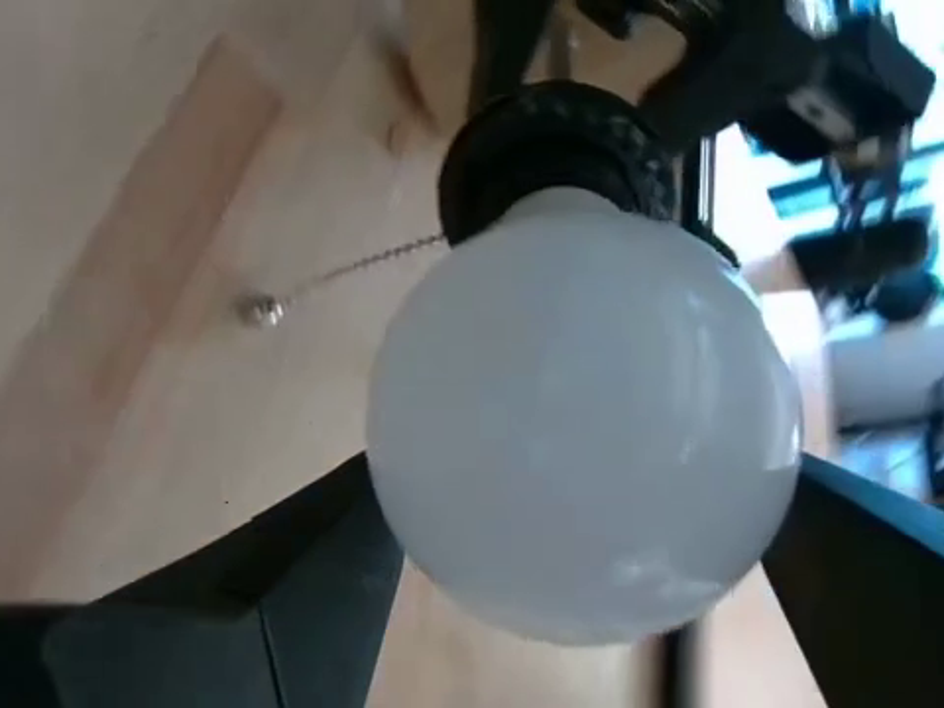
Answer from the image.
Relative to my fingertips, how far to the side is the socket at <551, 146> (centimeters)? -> Left by 0.4 cm.
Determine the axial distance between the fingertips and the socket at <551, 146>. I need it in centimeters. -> 5.9 cm.
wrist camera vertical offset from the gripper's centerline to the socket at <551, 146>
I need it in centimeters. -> Up by 5.0 cm.
